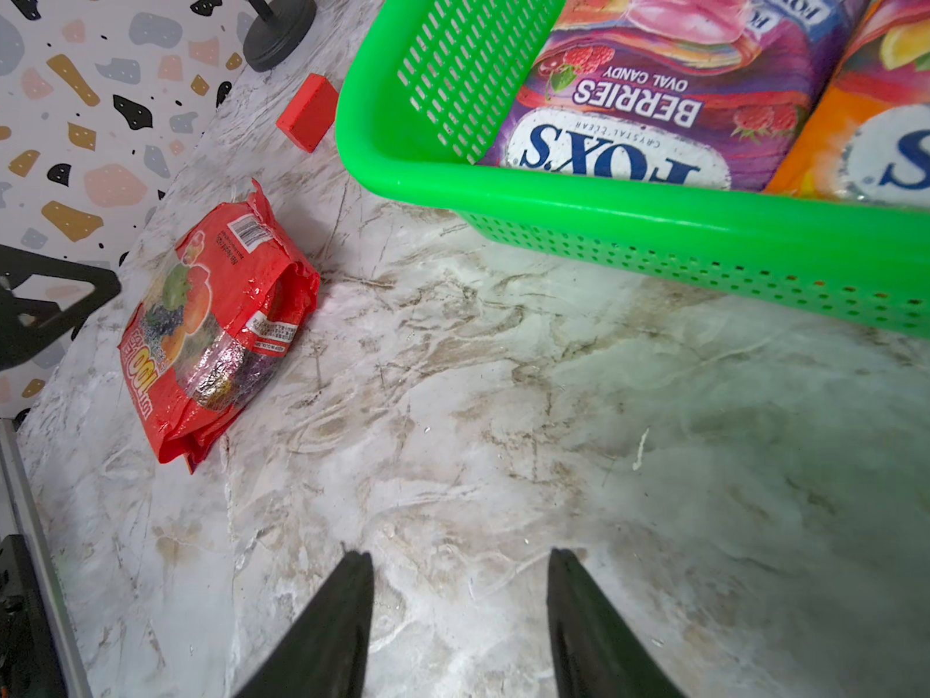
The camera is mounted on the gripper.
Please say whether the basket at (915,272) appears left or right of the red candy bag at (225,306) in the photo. Right
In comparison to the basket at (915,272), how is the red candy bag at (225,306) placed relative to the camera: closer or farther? Farther
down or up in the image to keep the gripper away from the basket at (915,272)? Down
